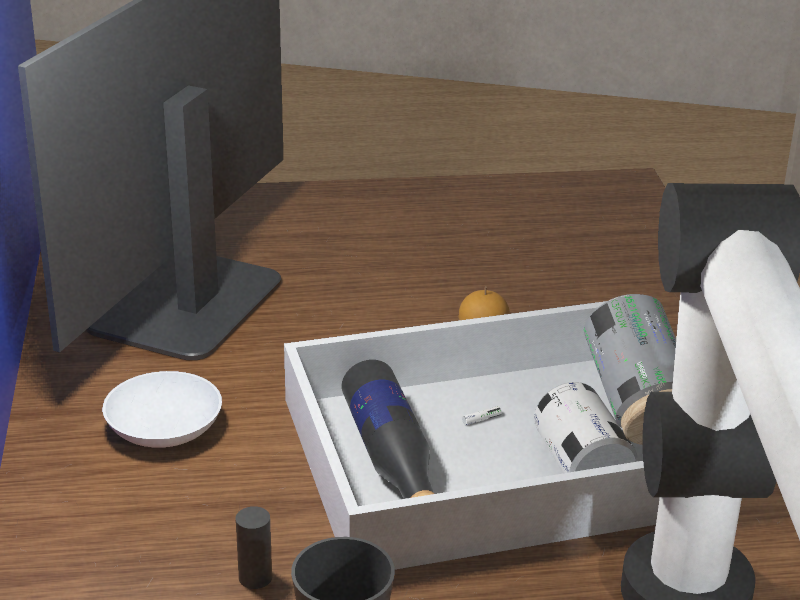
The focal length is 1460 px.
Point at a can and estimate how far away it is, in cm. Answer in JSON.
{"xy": [581, 429], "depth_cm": 146.4}
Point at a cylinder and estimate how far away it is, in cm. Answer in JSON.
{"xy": [254, 547], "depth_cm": 133.7}
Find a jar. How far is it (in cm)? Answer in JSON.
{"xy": [631, 355], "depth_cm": 145.3}
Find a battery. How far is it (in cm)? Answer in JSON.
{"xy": [481, 415], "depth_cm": 158.7}
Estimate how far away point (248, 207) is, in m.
2.023
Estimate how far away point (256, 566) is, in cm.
134.9
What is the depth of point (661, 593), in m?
1.316
